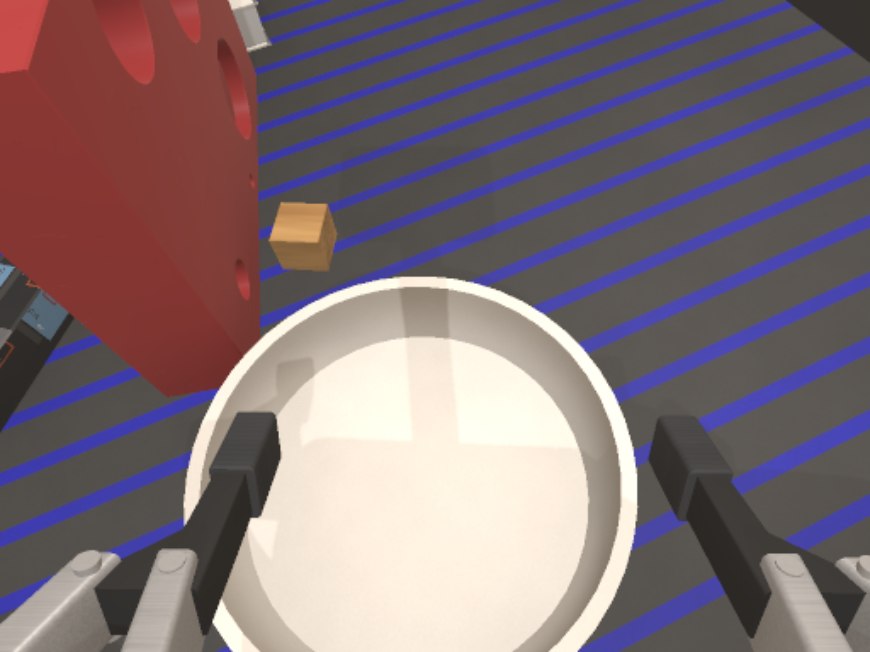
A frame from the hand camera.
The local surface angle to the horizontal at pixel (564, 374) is 83 degrees.
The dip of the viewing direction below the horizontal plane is 60 degrees.
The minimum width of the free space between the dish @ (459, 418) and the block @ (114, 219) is 0.008 m.
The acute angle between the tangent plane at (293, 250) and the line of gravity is 1 degree.
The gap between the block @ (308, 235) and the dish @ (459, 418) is 0.034 m.
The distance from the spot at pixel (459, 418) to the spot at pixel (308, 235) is 0.091 m.
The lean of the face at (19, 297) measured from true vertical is 89 degrees.
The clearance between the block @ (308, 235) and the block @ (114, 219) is 0.010 m.
